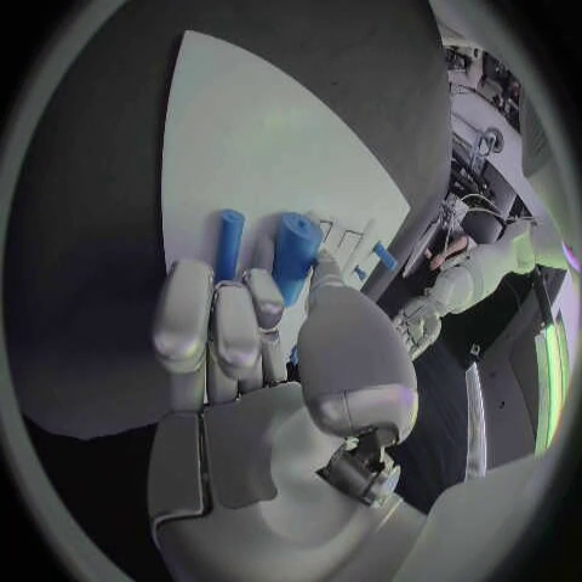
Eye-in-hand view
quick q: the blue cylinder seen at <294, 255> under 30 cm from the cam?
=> Yes
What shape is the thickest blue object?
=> It is a cylinder.
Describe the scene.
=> A grey robotic hand reaches over a pale board on a dark surface, with its fingers around blue cylindrical pieces. Another robotic arm and hand are visible on the right, with a cluttered area in the background. The view is round and distorted, with dark corners.
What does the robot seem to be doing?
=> It seems to be grasping or placing a blue cylinder at a pale board.
